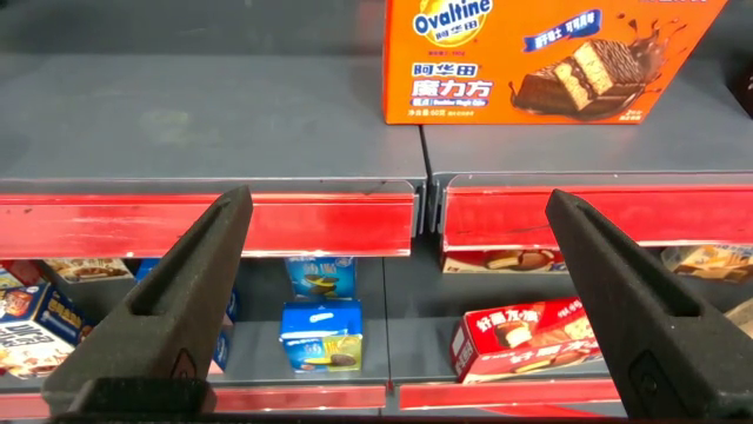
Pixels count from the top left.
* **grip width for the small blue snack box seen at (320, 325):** 9.7 cm
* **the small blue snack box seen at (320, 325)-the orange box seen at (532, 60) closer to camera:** the orange box
